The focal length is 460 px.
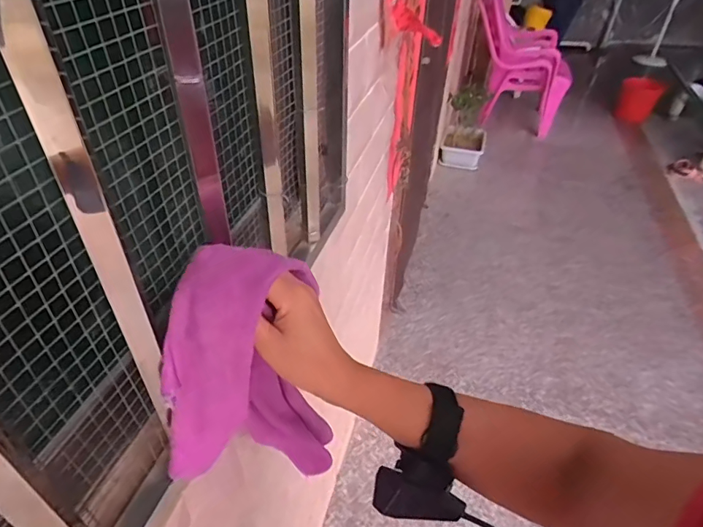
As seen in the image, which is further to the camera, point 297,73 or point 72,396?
point 297,73

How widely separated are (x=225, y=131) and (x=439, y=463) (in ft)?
1.085

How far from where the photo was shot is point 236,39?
0.395 meters

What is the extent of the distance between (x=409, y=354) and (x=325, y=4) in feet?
4.656

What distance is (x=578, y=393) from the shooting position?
172.3 centimetres

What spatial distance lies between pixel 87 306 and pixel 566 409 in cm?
176.4

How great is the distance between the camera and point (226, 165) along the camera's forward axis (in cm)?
42.2

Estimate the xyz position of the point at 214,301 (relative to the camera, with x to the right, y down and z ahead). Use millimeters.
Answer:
(-99, 28, 329)

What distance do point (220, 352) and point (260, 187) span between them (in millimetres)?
213

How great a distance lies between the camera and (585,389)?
1.735 metres

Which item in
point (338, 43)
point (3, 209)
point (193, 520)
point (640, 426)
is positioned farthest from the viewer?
point (640, 426)

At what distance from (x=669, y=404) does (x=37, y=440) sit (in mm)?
1999

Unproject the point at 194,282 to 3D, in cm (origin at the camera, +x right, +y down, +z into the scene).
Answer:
(-11.5, 1.4, 33.5)

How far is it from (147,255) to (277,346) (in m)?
0.117

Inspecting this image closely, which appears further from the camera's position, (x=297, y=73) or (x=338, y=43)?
(x=338, y=43)

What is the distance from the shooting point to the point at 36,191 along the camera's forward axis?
0.239 metres

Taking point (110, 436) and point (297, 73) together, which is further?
point (297, 73)

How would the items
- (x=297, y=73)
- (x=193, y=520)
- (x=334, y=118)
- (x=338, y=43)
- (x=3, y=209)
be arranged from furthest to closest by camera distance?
(x=334, y=118) → (x=338, y=43) → (x=297, y=73) → (x=193, y=520) → (x=3, y=209)

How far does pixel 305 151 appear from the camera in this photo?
57.0 centimetres

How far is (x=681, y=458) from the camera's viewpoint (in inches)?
11.34

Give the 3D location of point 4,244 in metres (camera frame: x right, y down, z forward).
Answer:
(-0.174, -0.009, 0.229)

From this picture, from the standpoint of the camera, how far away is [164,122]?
1.071 ft

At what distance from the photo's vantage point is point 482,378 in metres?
1.783
